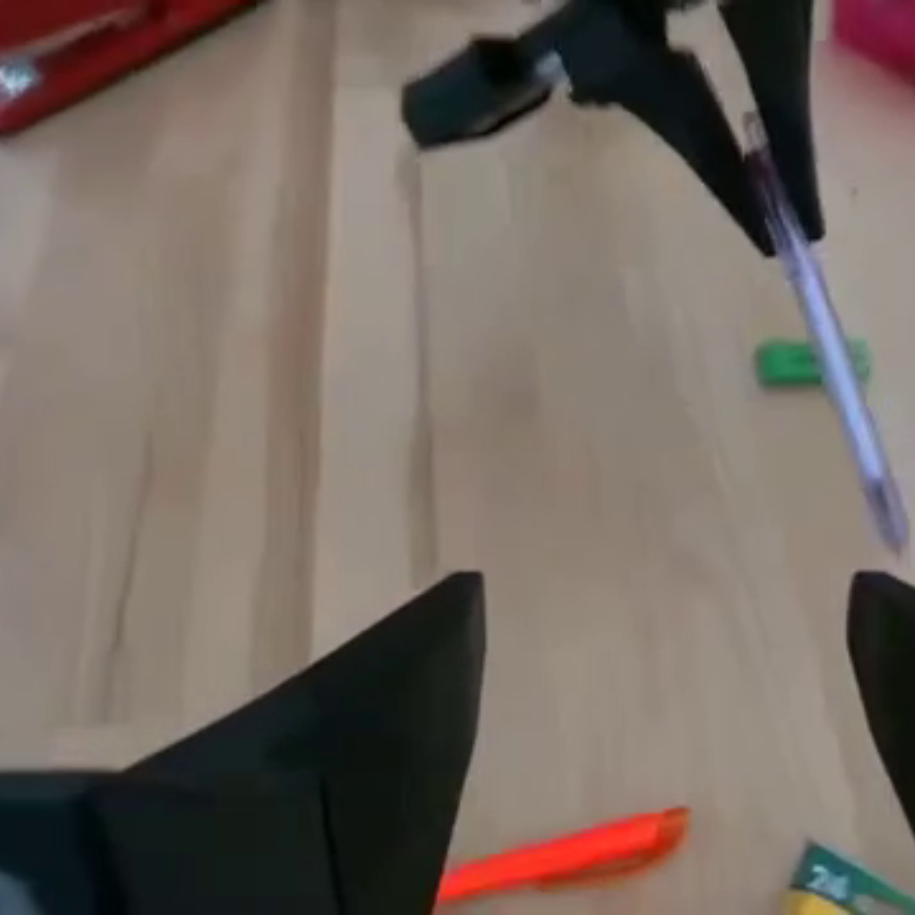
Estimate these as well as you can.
> Is the separation between the orange marker at pixel x=613, y=850 and the tool tip below 120 mm?
[A] No
[B] Yes
[A]
> The green eraser at pixel x=789, y=364 — left of the gripper or not?
[A] No
[B] Yes
[A]
> What distance along the pointing axis separates the jaws from the green eraser at pixel x=789, y=364?
[A] 93 mm
[B] 264 mm
[C] 157 mm
[D] 446 mm
[B]
